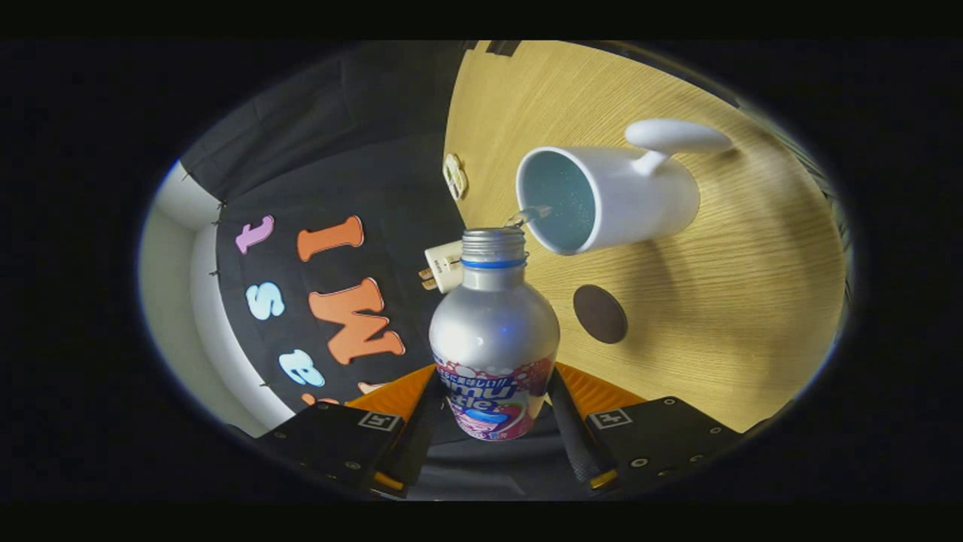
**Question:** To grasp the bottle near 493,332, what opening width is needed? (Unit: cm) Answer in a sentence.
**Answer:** A grasp on the bottle near 493,332 requires a jaw opening of about 5.8 centimeters.

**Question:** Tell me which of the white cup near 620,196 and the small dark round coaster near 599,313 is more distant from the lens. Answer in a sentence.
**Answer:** Given the white cup near 620,196 and the small dark round coaster near 599,313, the farther one from the lens is the small dark round coaster.

